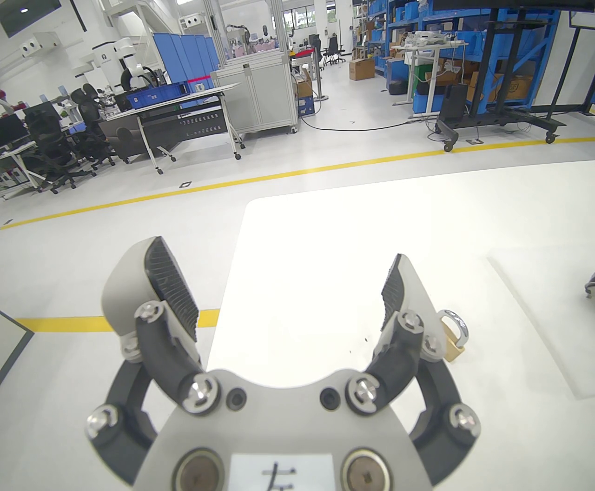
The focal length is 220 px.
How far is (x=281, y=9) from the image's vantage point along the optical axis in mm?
2405

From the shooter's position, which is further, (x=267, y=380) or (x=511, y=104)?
(x=511, y=104)

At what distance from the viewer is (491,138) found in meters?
2.104

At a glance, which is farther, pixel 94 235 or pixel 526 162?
pixel 94 235

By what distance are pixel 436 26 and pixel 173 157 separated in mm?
3914

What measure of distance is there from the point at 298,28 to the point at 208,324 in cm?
795.3

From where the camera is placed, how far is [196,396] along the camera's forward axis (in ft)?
0.183

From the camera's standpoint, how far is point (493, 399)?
209 millimetres

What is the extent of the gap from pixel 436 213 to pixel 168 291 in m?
0.459

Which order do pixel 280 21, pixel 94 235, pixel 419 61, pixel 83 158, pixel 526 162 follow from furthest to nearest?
1. pixel 83 158
2. pixel 419 61
3. pixel 280 21
4. pixel 94 235
5. pixel 526 162

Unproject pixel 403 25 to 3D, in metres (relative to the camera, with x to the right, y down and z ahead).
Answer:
(2.173, -4.201, 3.922)

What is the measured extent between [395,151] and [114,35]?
4524mm

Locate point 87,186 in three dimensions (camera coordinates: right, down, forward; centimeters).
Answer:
(-295.5, -86.7, 310.1)

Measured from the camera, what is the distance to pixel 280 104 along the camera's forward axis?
9.986 ft

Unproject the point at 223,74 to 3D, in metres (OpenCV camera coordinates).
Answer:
(-0.840, -2.171, 2.730)

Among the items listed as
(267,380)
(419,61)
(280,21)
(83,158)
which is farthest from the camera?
(83,158)

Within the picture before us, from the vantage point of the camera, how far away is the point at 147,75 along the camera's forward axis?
10.307 feet

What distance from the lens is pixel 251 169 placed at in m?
2.524

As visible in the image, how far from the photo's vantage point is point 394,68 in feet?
13.454

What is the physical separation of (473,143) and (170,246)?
2956mm

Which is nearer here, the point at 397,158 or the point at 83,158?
the point at 397,158

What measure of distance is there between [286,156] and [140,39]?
3.653 m

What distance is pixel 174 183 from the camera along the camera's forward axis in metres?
2.543
